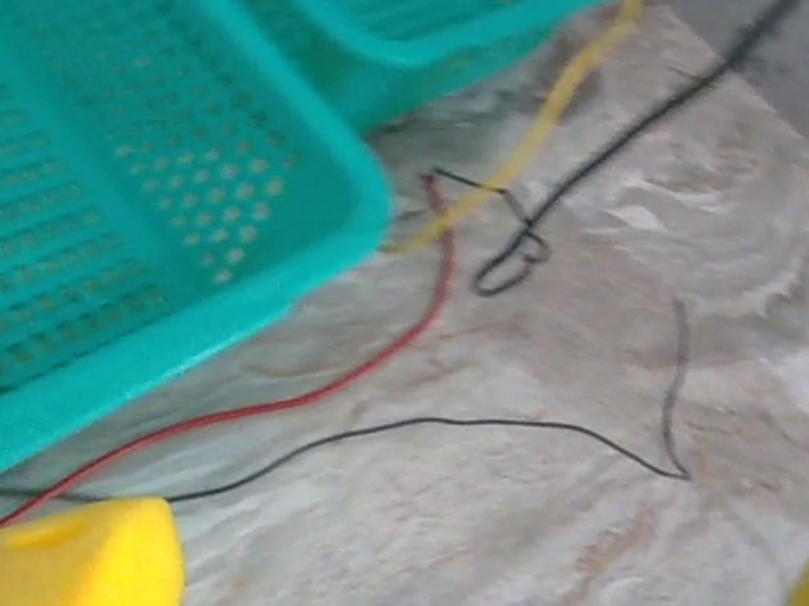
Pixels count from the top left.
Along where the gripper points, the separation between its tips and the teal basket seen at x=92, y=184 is 10.4 in.
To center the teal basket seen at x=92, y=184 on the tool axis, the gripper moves 7.5 in left and 2.6 in down.
